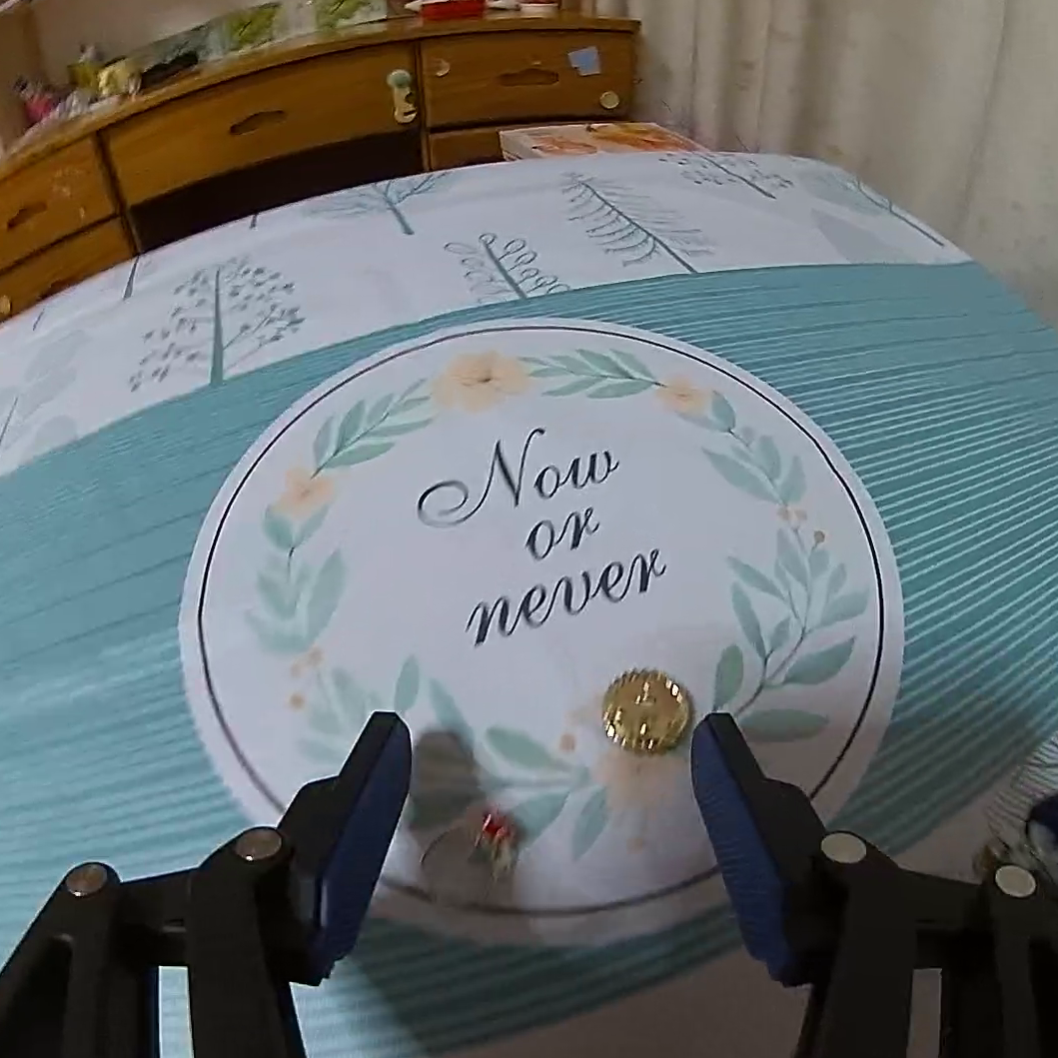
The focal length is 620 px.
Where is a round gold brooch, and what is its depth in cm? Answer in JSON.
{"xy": [647, 712], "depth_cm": 13.4}
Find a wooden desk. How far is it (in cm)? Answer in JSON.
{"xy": [308, 126], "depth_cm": 68.4}
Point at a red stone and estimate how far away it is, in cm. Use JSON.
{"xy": [492, 826], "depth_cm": 12.2}
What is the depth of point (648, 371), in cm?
20.5
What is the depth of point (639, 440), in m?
0.18
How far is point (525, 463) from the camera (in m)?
0.18
